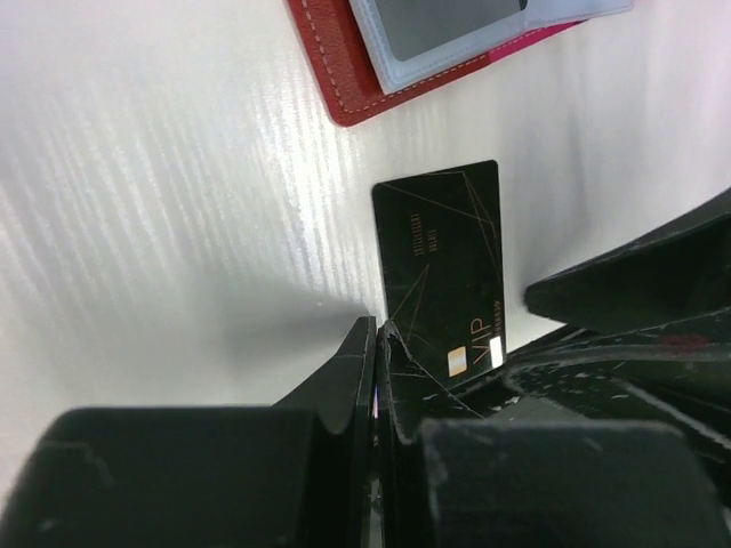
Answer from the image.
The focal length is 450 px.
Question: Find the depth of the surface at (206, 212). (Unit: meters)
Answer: About 0.119 meters.

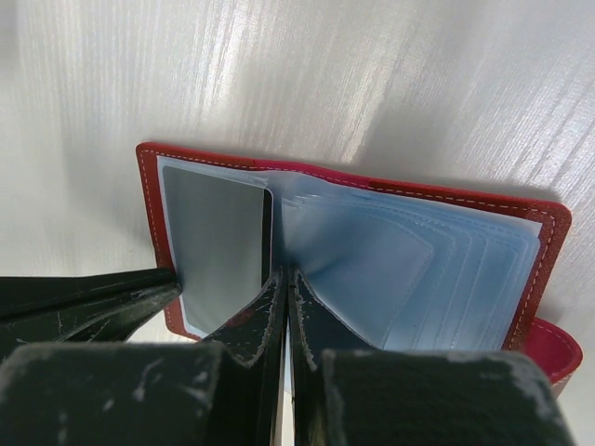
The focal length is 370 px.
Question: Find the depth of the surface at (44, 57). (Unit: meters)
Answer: About 0.159 meters.

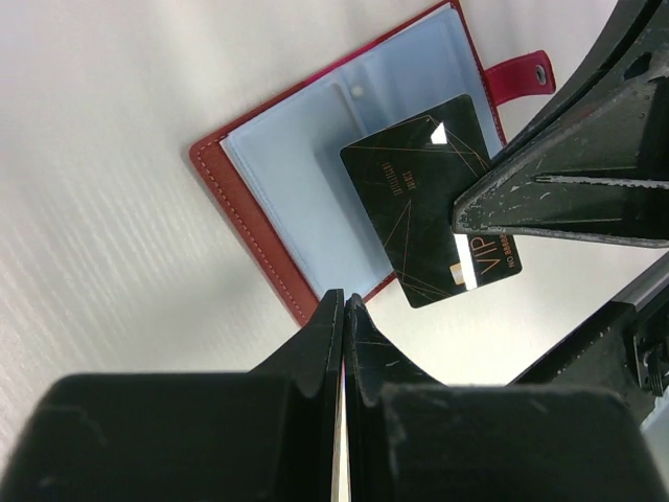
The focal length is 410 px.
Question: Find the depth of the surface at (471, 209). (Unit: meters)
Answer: About 0.164 meters.

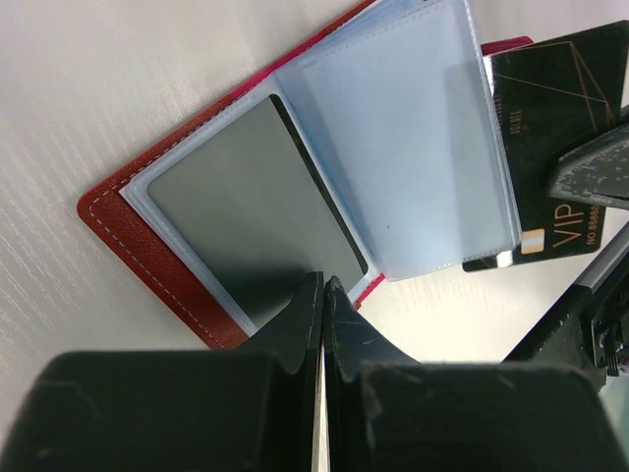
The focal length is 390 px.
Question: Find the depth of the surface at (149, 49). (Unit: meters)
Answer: About 0.112 meters.

